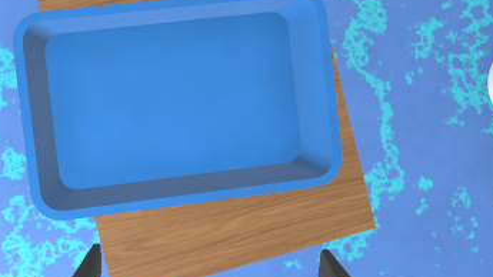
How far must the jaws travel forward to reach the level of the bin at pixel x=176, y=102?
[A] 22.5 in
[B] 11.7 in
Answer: B
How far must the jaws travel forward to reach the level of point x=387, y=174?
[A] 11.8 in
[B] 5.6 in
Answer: A
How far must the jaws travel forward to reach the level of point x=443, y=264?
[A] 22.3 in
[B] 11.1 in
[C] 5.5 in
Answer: B
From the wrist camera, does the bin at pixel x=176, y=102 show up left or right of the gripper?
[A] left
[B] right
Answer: A
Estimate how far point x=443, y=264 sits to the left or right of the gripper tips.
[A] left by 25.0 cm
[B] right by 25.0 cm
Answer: B
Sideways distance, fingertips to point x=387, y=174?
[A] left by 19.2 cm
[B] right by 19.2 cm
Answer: B
